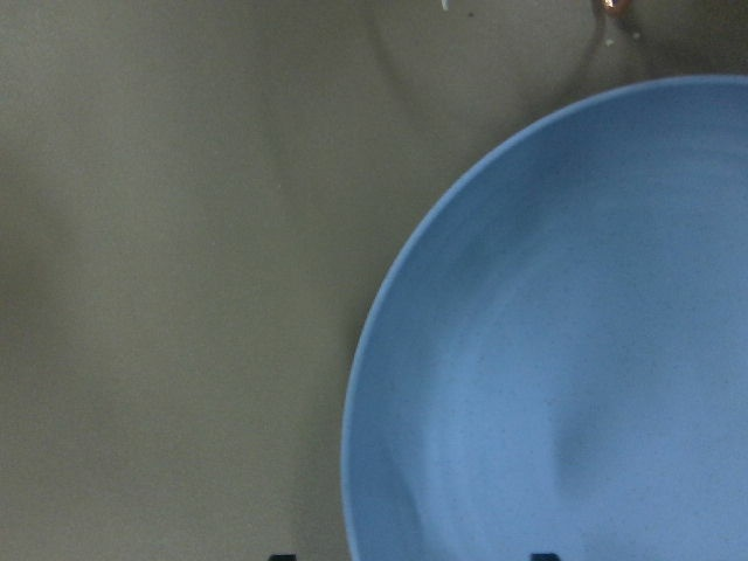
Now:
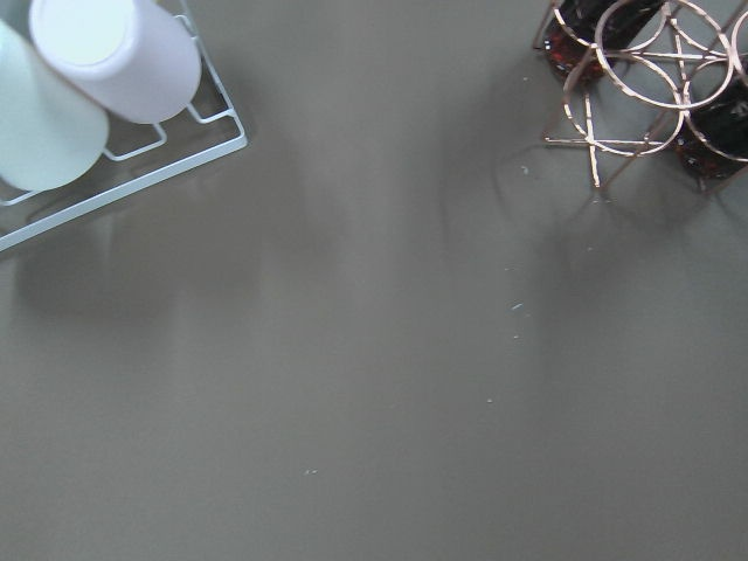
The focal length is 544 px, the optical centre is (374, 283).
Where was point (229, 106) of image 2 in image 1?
out of view
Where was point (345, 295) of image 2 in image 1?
[95, 388]
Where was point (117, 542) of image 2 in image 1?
out of view
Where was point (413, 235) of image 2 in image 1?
[217, 216]
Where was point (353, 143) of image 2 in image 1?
[40, 26]
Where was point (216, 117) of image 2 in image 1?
out of view
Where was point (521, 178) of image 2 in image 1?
[436, 22]
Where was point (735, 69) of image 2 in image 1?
out of view
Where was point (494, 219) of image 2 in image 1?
[392, 135]
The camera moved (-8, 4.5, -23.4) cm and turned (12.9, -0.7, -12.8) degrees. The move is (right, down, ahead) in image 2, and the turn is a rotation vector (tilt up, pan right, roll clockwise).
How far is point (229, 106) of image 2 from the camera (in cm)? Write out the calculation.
In image 1: out of view, so can't triangulate
Estimated depth ≈ 43.6 cm
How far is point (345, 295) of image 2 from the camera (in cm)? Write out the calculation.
In image 1: (95, 388)
Lens distortion: small
Without the rotation = (95, 388) rotated by (-12.9, 0.7, 12.8) degrees = (56, 451)
Shift in x = 56 - 345 = -289 px
Pixels from centre = 56 - 374 = -318 px
Depth = (focal length × move right - pixels from centre × move ahead) / shift = (544 × (-8) - (-318) × (-23.4)) / (-289) = (-4352 - 7441.2) / (-289) = -11793.2 / (-289) = 40.8 cm
